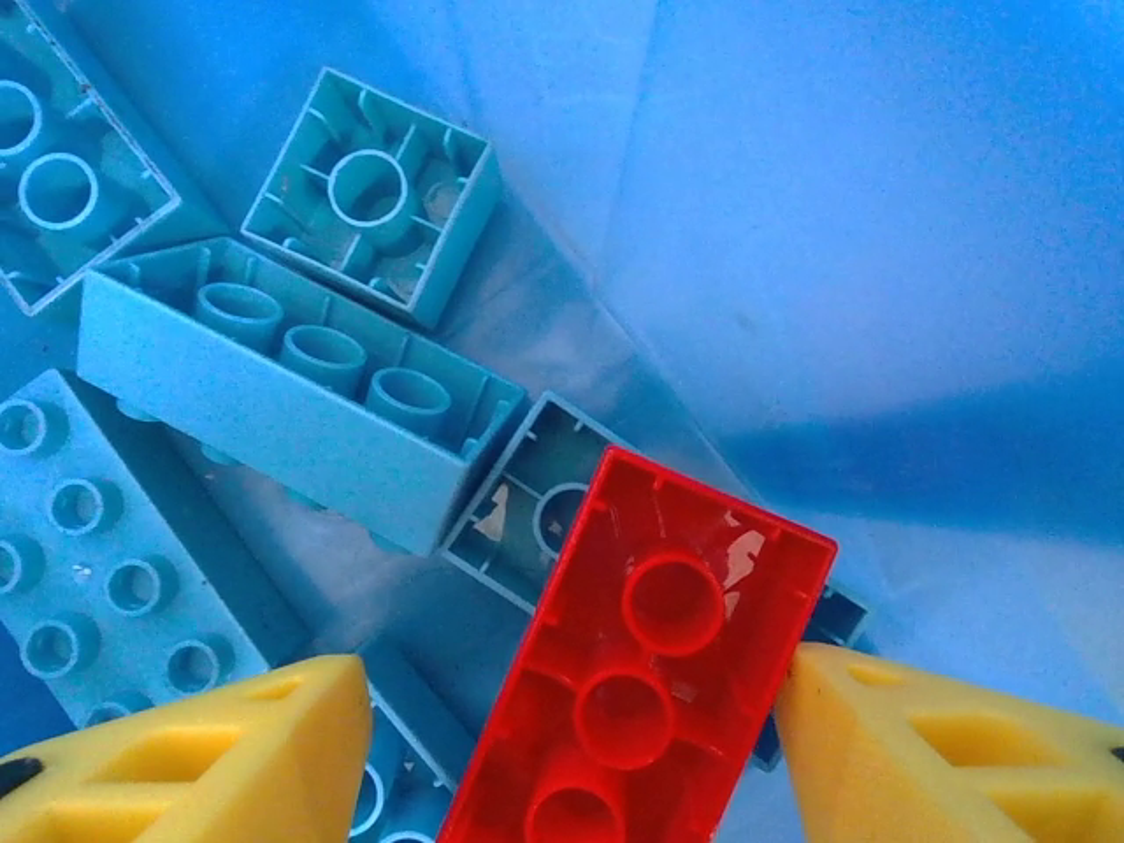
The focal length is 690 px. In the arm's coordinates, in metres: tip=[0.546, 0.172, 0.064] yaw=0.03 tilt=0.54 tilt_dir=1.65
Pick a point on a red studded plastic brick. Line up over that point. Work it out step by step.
Red studded plastic brick: at (641, 633)
Going straight down, the gripper lands at: (572, 681)
Error right in the image ≈ 0.009 m
Error up in the image ≈ 0.009 m
Image right, in the arm's axes = (cos(yaw), sin(yaw)) = (cos(0.03), sin(0.03)) = (1.000, 0.030)
Image up, in the arm's axes = (-sin(yaw), cos(yaw)) = (-0.030, 1.000)
Move = error right * image right + error up * image up = 0.009 * (1.000, 0.030) + 0.009 * (-0.030, 1.000) = (0.009, 0.009) m
Goal = tip + move = (0.546, 0.172) + (0.009, 0.009) = (0.555, 0.181) m
Distance to move = sqrt(0.009^2 + 0.009^2) = 0.013 m
Lined up to begin with (within 0.02 m)? 0.013 < 0.02, so yes
